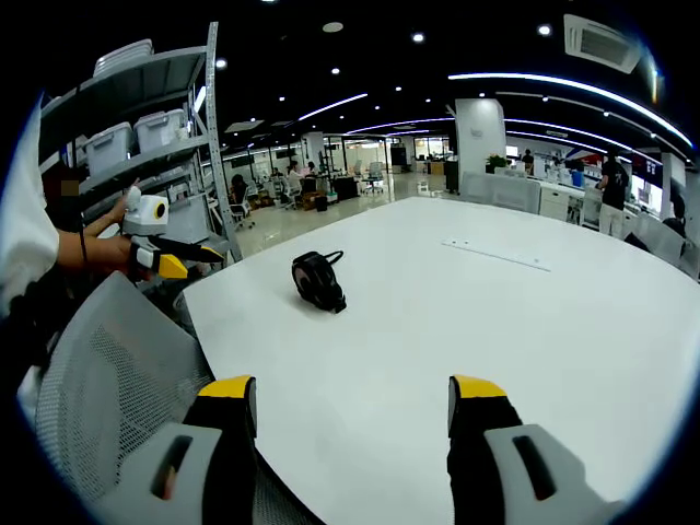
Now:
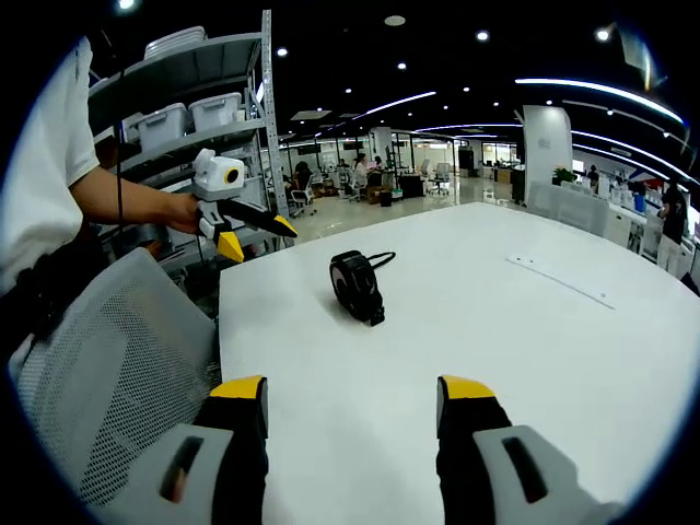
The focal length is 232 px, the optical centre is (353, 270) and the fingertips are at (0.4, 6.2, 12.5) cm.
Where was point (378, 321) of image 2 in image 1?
[341, 308]
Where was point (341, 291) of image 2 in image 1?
[305, 288]
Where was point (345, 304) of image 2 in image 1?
[309, 299]
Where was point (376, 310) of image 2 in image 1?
[338, 299]
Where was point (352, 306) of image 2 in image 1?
[317, 299]
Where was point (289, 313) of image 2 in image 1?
[260, 314]
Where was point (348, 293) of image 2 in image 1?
[312, 288]
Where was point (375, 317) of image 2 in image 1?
[338, 305]
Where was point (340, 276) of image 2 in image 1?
[303, 274]
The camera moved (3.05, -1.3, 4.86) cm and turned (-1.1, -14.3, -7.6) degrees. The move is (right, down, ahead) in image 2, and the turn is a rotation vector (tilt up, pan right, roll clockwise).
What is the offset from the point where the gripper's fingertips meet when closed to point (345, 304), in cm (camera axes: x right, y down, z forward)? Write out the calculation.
In image 1: (309, 299)
Lens distortion: small
Without the rotation = (309, 299) rotated by (1.1, 14.3, 7.6) degrees = (364, 292)
Shift in x = 364 − 345 = 19 px
Pixels from centre = 364 − 353 = 11 px
Depth = (focal length × move right − pixels from centre × move ahead) ÷ shift = (232 × 3.05 − 11 × 4.86) ÷ 19 = (707.6 − 53.46) ÷ 19 = 654.14 ÷ 19 = 34.4 cm
Right of the camera = (x − centre x) × depth ÷ focal length = (345 − 353) × 34.4 ÷ 232 = -1.2 cm
Down from the camera = (y − centre y) × depth ÷ focal length = (304 − 270) × 34.4 ÷ 232 = 5.0 cm
From the fingertips = (right, down, depth) − fingertips = (-1.2, 5.0, 34.4) − (0.4, 6.2, 12.5) = (-1.6, -1.2, 21.9) cm
Between the fingers? no
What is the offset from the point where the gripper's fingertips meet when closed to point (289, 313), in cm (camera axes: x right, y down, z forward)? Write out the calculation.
In image 1: (260, 314)
Lens distortion: too large to triangulate
Depth ≈ 35.9 cm
Right of the camera ≈ -10.3 cm
Down from the camera ≈ 6.8 cm
From the fingertips = (right, down, depth) − fingertips = (-10.3, 6.8, 35.9) − (0.4, 6.2, 12.5) = (-10.7, 0.6, 23.4) cm
Between the fingers? no
